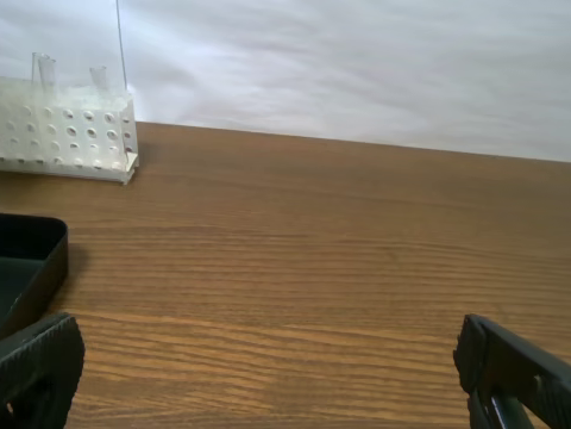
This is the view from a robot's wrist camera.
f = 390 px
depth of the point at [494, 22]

546mm

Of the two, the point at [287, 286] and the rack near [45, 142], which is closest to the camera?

the point at [287, 286]

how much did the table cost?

i can't tell the table's price from a photo.

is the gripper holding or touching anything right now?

no, nothing

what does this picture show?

a wooden tabletop seen between two black gripper fingers, with a white perforated rack holding clear tubes and part of a black bin on the left, and a white backdrop behind.

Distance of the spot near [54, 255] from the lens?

285mm

